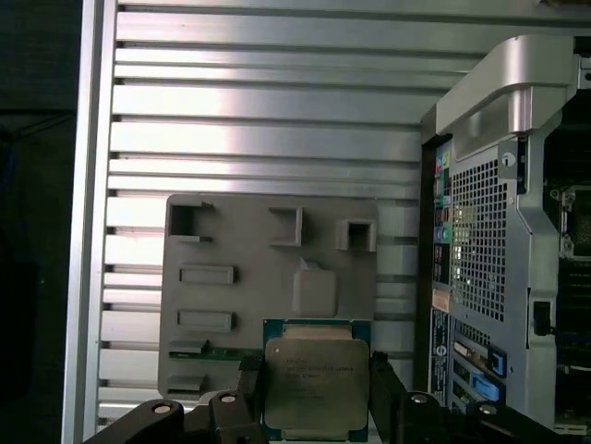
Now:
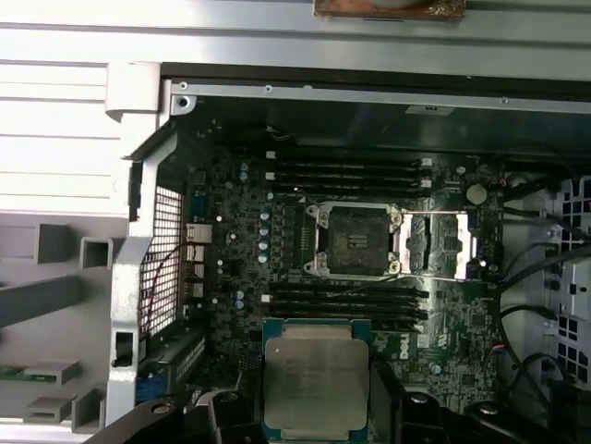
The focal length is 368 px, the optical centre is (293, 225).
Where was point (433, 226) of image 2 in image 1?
out of view
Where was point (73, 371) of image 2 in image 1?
hidden
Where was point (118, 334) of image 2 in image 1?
[535, 303]
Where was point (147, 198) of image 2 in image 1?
[535, 171]
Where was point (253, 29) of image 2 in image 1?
[479, 15]
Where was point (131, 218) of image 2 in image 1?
[519, 191]
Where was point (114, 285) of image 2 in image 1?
[532, 255]
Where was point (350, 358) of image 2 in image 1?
moved
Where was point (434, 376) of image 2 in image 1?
out of view
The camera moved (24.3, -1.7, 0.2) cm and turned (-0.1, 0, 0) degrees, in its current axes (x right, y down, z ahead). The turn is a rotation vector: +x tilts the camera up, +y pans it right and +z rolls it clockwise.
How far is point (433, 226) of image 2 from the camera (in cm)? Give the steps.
Same point in image 1: out of view, so can't triangulate
Depth by eye ≈ 35.8 cm
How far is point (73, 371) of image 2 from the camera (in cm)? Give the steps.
Same point in image 1: hidden, so can't triangulate
Depth by eye ≈ 36.5 cm
